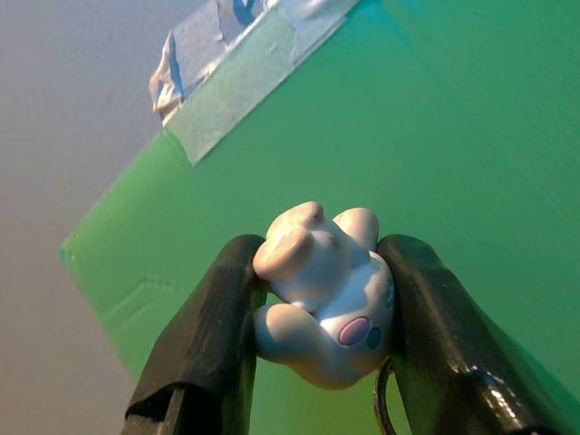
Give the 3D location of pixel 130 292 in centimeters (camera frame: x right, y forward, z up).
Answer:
(-6.7, 15.2, -3.0)

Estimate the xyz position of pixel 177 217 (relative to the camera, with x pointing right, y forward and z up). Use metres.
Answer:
(-0.043, 0.138, 0.000)

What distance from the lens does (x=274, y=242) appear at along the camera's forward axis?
0.080 metres

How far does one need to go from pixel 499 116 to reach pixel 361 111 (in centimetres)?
3.6

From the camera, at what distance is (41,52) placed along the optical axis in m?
0.164

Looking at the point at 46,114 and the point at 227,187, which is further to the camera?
the point at 46,114

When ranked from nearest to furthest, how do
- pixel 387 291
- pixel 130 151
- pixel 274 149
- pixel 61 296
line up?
pixel 387 291 → pixel 274 149 → pixel 130 151 → pixel 61 296

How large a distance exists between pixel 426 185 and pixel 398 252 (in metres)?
0.026

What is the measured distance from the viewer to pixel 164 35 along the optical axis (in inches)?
5.31

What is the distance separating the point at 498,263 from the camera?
9.7 centimetres

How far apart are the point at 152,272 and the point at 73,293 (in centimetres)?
5.2

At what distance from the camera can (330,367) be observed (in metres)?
0.073

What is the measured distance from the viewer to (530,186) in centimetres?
9.3

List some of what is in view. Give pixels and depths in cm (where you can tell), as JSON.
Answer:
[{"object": "metal key ring", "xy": [381, 402]}, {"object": "white figurine", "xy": [325, 295], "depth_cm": 7.7}]

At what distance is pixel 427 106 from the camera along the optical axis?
0.327 ft

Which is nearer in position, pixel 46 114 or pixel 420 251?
pixel 420 251

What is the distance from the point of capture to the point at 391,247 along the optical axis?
0.090m
